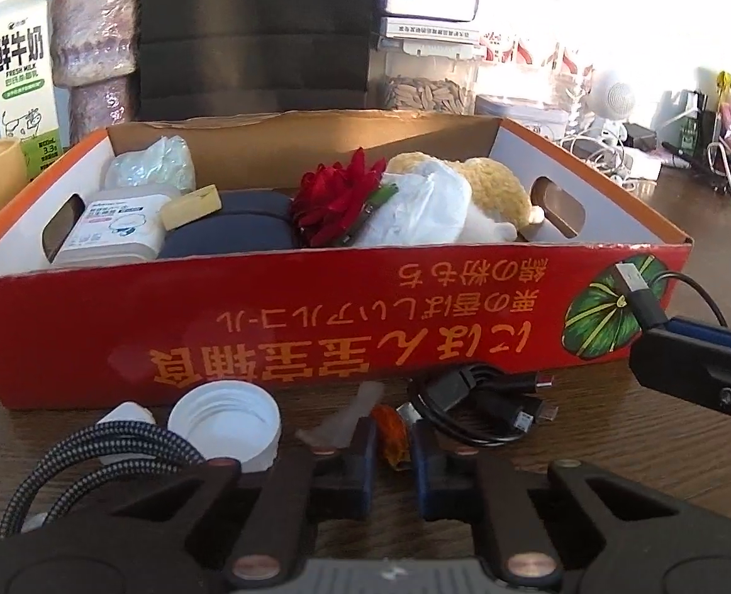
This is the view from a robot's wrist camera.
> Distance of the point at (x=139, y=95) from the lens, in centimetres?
I'd estimate 47 centimetres.
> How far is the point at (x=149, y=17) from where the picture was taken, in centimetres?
Roughly 40 centimetres.
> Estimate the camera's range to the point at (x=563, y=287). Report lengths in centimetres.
The camera is 18 centimetres from the point at (x=563, y=287).
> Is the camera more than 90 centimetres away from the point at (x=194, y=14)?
No.
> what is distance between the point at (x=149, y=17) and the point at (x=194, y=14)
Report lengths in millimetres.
About 52 millimetres apart.
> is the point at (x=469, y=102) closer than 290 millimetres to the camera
No.
